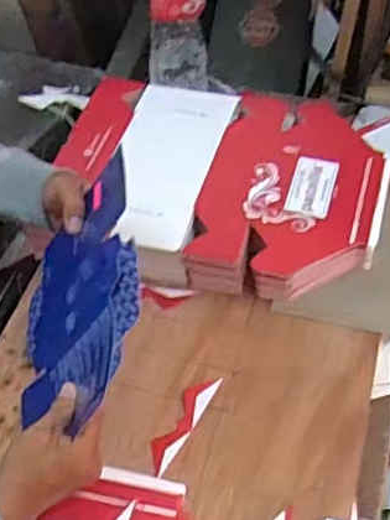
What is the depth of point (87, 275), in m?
0.65
